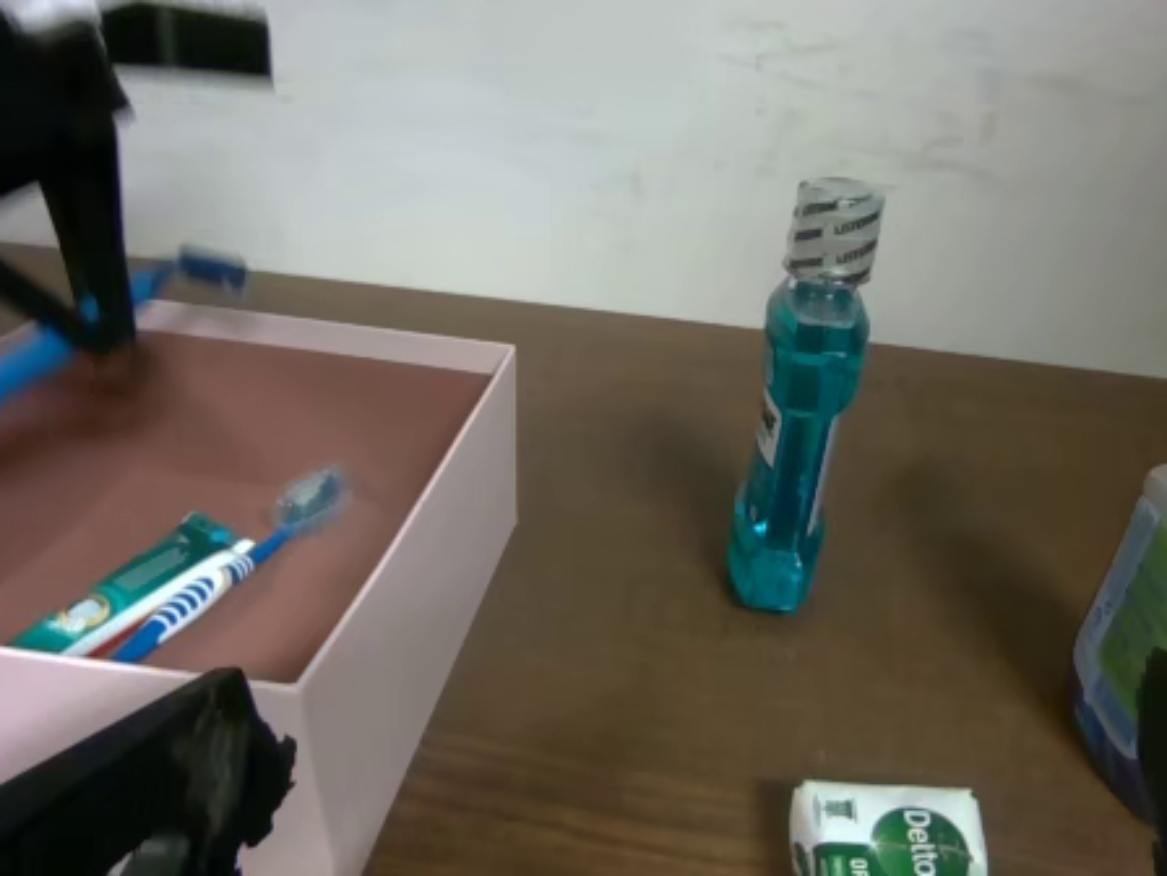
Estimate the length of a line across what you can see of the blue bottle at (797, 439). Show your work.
Real size ≈ 17.5 cm
Endpoints: (770, 608), (840, 181)
Size in the image = √((840 − 770)² + (608 − 181)²) = 433 px
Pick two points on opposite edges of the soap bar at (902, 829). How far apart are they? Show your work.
Real size ≈ 5.4 cm
Endpoints: (790, 829), (980, 829)
Size in the image = 980 − 790 = 190 px
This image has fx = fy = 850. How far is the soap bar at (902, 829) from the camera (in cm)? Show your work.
Distance from the camera = focal length × real size / size in the image = 850 × 5.4 / 190 = 24.2 cm
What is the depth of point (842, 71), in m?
0.540
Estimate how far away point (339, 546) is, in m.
0.375
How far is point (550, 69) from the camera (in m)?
0.558
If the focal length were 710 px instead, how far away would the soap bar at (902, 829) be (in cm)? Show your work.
Distance from the camera = focal length × real size / size in the image = 710 × 5.4 / 190 = 20.2 cm
